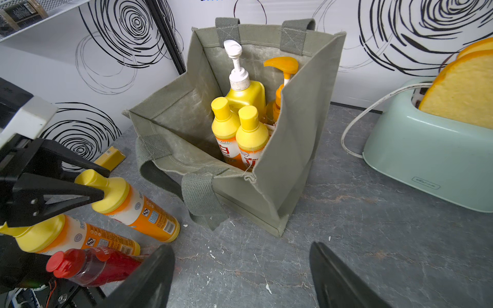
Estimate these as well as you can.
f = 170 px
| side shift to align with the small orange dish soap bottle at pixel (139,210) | Left by 17.6 centimetres. |
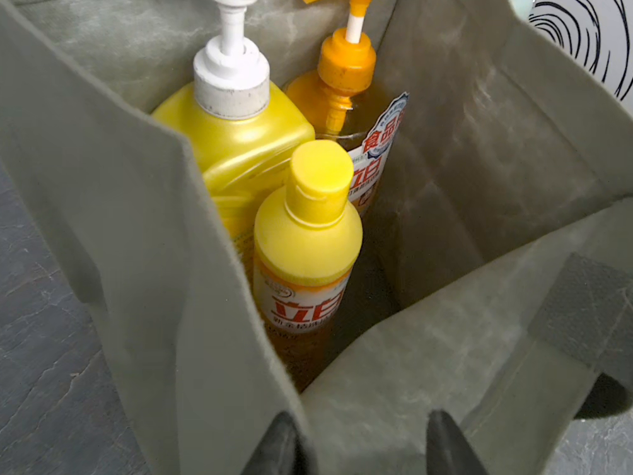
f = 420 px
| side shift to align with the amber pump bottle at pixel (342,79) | Left by 1.1 centimetres. |
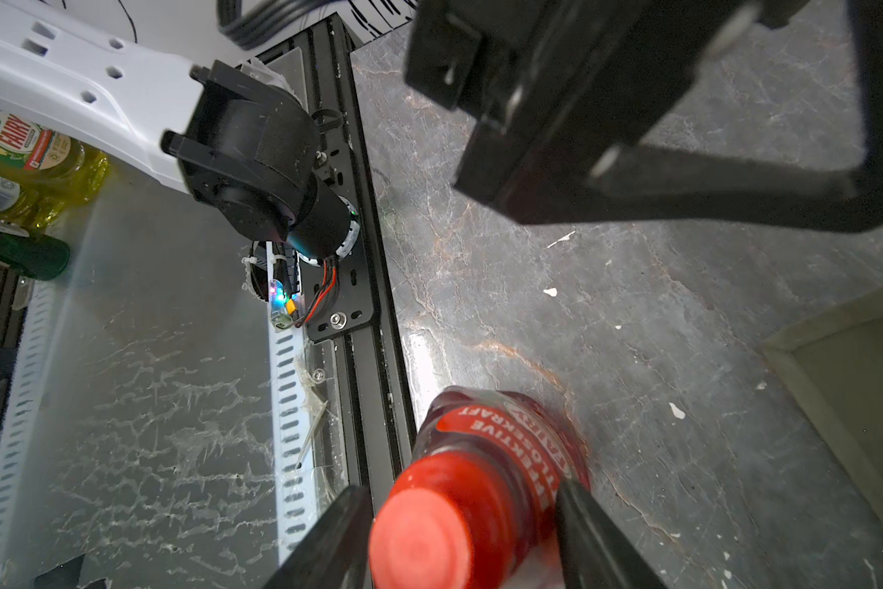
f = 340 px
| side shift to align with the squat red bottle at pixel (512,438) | Right by 1.5 centimetres. |
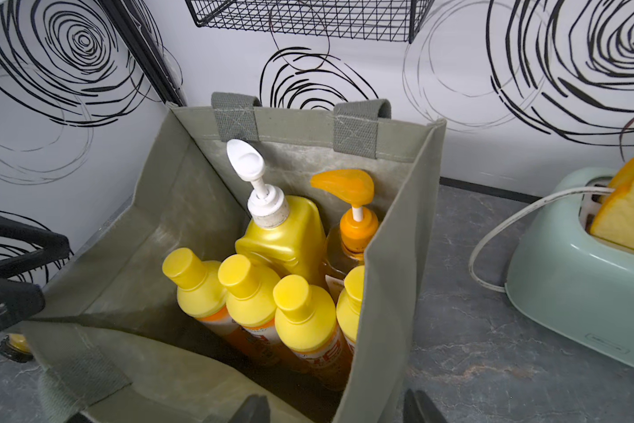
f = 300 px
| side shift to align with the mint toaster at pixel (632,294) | Right by 28.0 centimetres. |
